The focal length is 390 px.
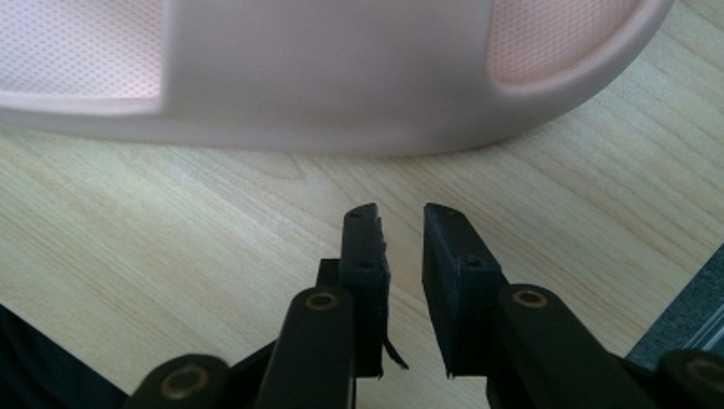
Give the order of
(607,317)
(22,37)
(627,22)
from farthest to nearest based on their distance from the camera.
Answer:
(607,317), (22,37), (627,22)

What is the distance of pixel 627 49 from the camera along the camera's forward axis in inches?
4.27

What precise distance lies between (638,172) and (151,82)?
0.569 ft

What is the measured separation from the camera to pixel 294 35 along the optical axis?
0.091 meters

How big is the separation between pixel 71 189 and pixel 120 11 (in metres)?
0.078

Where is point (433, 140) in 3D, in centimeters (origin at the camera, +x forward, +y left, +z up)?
(12.6, -2.3, 2.1)

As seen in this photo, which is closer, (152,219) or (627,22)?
(627,22)

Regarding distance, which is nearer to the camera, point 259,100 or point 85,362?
point 259,100

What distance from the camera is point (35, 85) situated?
129 mm

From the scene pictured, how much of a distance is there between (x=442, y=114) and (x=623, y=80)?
0.267 feet

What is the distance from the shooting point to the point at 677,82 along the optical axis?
142 mm

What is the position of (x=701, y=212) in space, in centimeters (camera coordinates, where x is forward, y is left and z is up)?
(14.5, -12.8, -0.3)

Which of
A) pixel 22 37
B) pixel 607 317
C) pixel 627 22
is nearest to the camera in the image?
pixel 627 22

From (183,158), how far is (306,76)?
0.081 metres

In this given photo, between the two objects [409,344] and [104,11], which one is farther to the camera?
[409,344]

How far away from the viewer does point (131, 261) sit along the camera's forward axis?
16.1 cm

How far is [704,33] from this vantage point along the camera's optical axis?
0.140 metres

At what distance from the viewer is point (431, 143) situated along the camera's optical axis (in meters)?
0.128

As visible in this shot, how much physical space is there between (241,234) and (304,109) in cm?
6.9

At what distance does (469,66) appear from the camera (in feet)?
0.333

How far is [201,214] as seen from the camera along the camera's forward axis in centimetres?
15.7

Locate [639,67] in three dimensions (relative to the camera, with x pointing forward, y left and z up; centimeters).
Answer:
(14.2, -10.2, 5.0)

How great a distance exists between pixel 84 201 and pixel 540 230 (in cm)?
18.2
